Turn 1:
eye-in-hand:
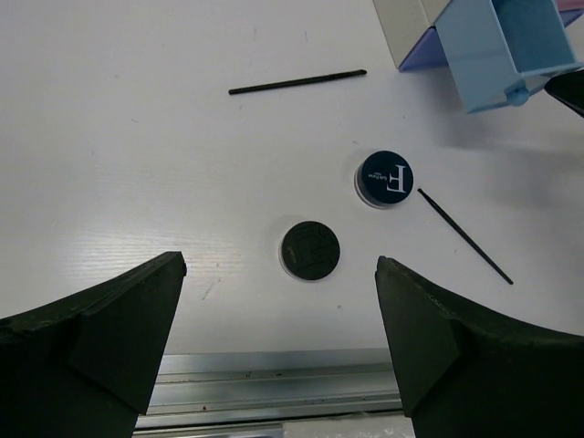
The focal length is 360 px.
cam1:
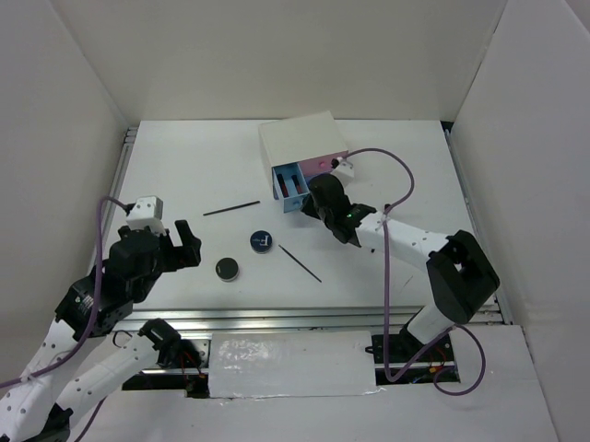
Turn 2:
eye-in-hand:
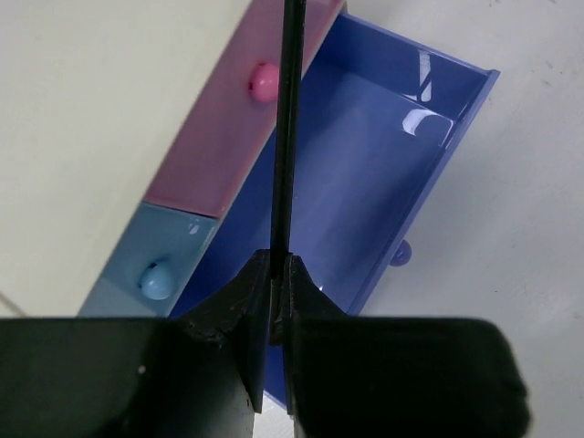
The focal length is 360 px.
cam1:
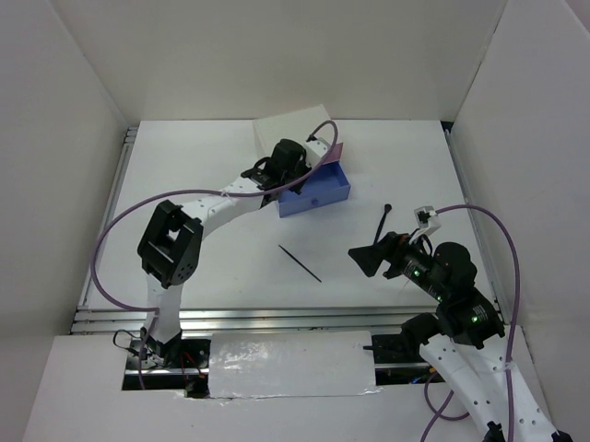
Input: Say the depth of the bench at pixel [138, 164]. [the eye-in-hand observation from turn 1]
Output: Approximately 38.4 centimeters
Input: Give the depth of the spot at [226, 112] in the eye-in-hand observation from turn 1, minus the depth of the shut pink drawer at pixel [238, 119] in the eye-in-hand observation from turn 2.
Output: 23.6 centimeters
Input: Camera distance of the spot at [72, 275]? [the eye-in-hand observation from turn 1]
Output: Approximately 35.2 centimeters
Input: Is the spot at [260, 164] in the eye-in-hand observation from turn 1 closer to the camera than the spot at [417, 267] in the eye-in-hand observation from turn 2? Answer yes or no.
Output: No
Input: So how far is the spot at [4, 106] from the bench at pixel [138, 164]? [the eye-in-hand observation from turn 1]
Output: Approximately 14.8 centimeters
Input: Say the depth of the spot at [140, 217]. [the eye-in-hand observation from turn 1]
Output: Approximately 37.4 centimeters
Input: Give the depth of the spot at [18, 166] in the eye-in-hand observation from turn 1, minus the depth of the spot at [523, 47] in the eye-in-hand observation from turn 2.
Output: 9.7 centimeters
